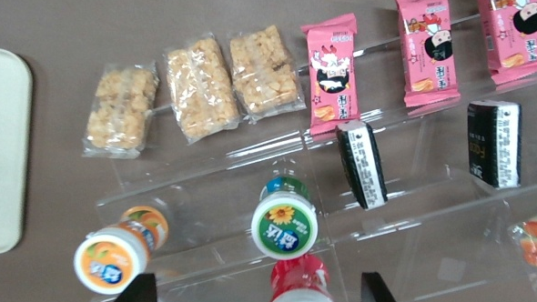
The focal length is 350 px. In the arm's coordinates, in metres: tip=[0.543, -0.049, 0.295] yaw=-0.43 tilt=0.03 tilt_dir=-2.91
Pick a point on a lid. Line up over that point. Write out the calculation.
Lid: pixel (285, 228)
Going straight down, the gripper lands at: (277, 197)
Gap right in the picture ≈ 0.006 m
Gap up in the picture ≈ -0.025 m
Picture right, in the arm's axes = (cos(yaw), sin(yaw)) = (cos(-0.43), sin(-0.43)) = (0.909, -0.417)
Picture up, in the arm's axes = (-sin(yaw), cos(yaw)) = (0.417, 0.909)
Move = gap right × picture right + gap up × picture up = 0.006 × (0.909, -0.417) + (-0.025) × (0.417, 0.909) = (-0.005, -0.025) m
New position = tip + move = (0.543, -0.049) + (-0.005, -0.025) = (0.538, -0.074) m
Length of the move = √((-0.005)² + (-0.025)²) = 0.025 m
Lined up already (within 0.02 m)? 0.025 ≥ 0.02, so no
